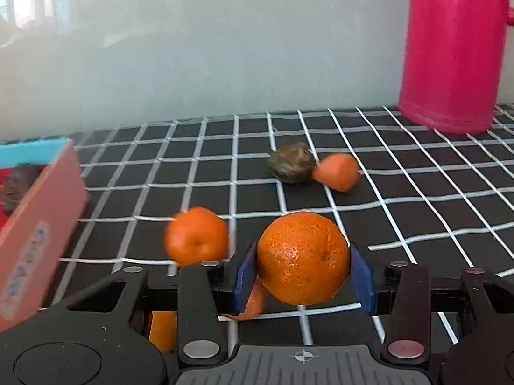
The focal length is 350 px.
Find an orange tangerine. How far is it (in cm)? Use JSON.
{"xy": [303, 258], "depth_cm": 12.1}
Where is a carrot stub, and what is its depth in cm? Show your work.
Location: (338, 172)
Edge pixels: (320, 161), (357, 181)
Apparent span = sqrt((357 - 320)^2 + (181 - 161)^2) = 42 px
True span ≈ 3.6 cm
Depth = focal length * true span / apparent span = 350 * 3.6 / 42 = 30.0 cm
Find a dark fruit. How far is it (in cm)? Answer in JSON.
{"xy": [20, 186], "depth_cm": 21.9}
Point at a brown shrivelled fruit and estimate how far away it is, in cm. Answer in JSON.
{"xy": [292, 161], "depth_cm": 29.3}
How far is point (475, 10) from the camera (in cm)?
33.9
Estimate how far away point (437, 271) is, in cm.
21.1
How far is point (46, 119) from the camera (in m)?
0.41
